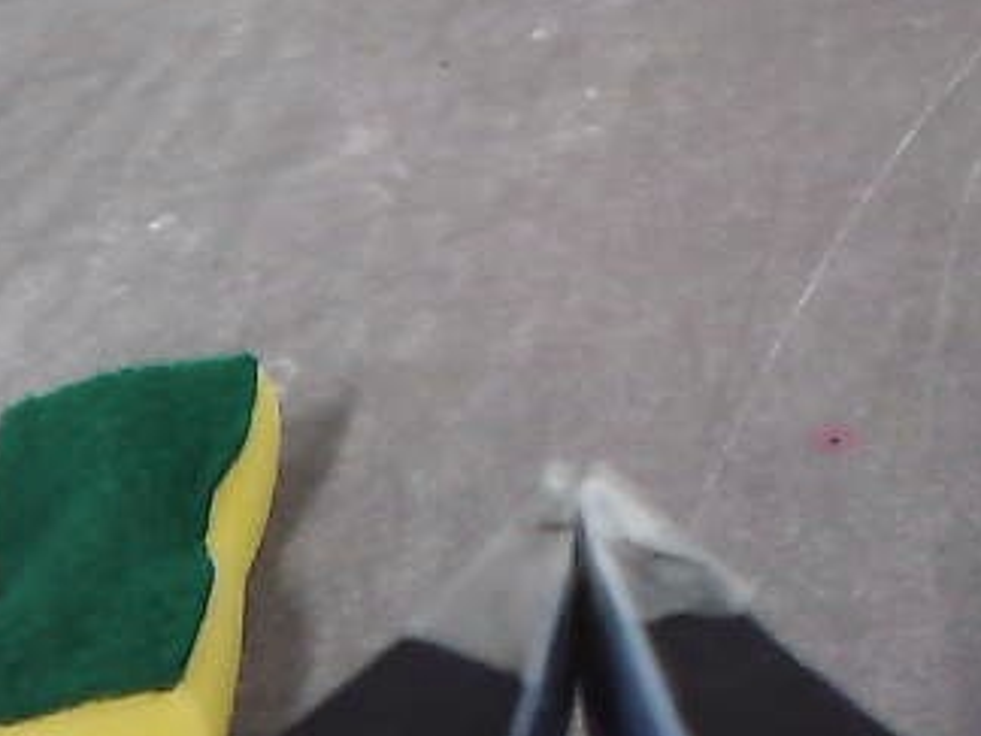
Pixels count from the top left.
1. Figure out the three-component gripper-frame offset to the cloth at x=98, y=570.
Left by 9.9 cm, down by 9.2 cm, forward by 12.4 cm.
